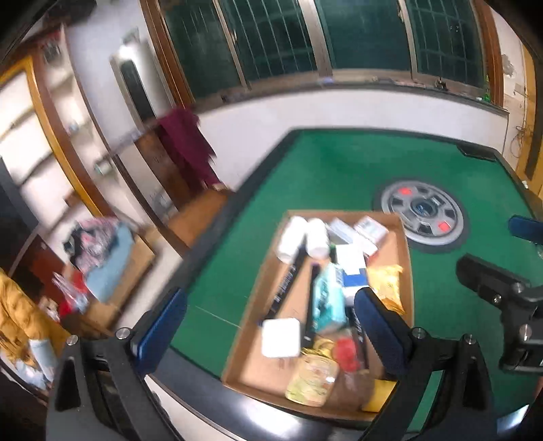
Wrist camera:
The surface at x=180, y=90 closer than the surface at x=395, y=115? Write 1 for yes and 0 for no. 0
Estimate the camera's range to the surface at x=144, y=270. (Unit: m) 1.30
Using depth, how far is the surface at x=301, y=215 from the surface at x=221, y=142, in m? 1.55
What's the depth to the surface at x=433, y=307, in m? 0.21
